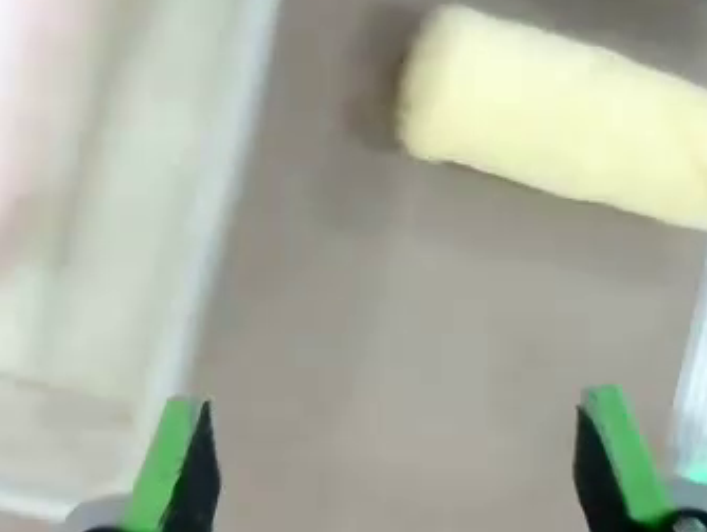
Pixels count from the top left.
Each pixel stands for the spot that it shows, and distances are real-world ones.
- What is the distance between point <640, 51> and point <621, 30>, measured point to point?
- roughly 0.018 m
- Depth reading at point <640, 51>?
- roughly 0.439 m
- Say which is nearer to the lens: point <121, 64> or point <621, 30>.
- point <121, 64>
